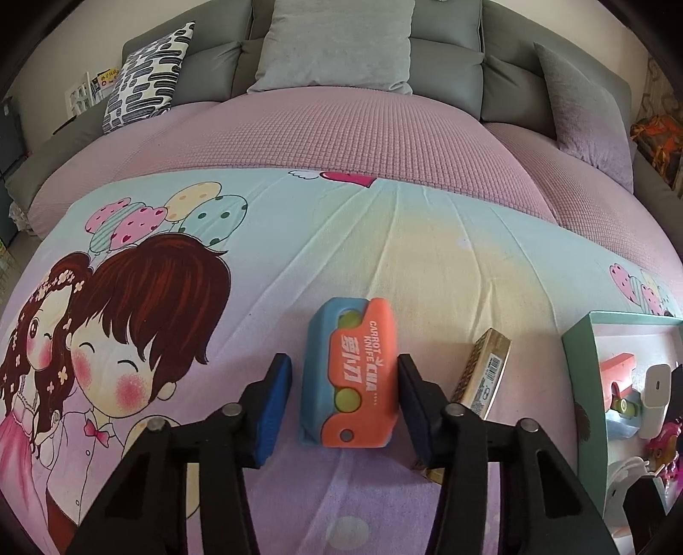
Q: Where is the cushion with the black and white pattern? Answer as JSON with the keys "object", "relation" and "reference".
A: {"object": "black and white patterned cushion", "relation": "on", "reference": "sofa"}
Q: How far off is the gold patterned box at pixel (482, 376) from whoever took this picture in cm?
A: approx. 10.5 centimetres
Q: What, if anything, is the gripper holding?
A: It doesn't clearly have a grip on anything, though its open fingers are either side of a blue and orange item.
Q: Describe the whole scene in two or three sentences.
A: A black two-fingered gripper reaches over a pastel cloth printed with a cartoon couple and balloons. A blue and orange item with white lettering, a slim gold box and a green-edged box of small items are on the cloth. Behind it is a grey sofa with a pink textured cover and several cushions.
